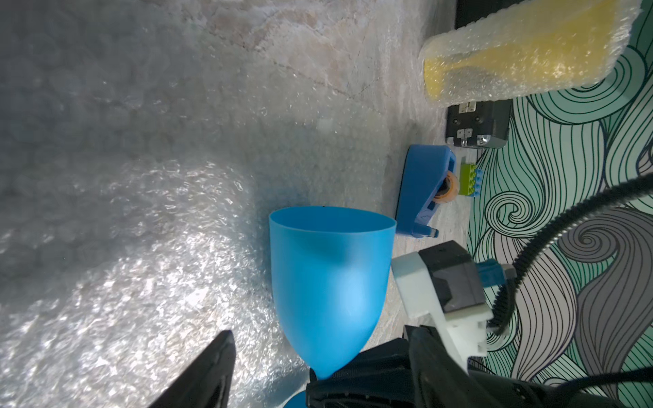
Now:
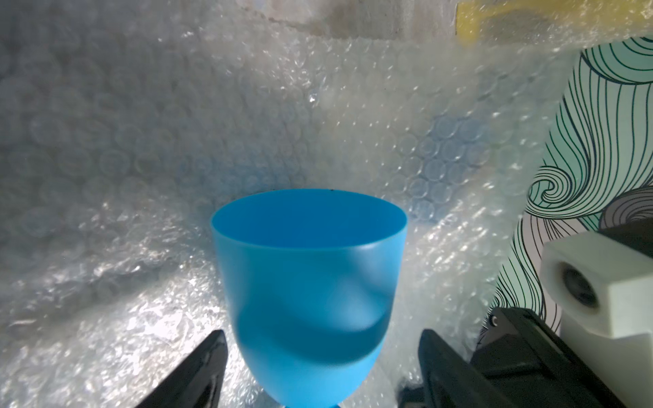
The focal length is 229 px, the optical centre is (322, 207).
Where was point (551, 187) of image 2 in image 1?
[515, 209]
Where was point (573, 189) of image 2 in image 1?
[534, 211]
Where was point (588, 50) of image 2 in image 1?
[532, 97]
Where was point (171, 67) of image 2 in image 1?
[220, 100]
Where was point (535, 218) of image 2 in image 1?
[504, 238]
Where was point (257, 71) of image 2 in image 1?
[276, 104]
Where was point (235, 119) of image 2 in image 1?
[259, 137]
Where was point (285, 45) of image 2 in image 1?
[296, 87]
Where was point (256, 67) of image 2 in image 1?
[276, 101]
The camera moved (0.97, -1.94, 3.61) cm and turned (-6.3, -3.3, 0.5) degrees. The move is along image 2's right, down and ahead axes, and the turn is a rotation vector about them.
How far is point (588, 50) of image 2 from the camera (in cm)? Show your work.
Match in image 1: (532, 97)
Lens distortion: small, but non-square pixels can throw off triangulation
Depth by eye: about 45.0 cm
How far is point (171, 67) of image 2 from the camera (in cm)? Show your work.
Match in image 1: (220, 100)
Lens distortion: small, but non-square pixels can throw off triangulation
Depth by eye: about 9.5 cm
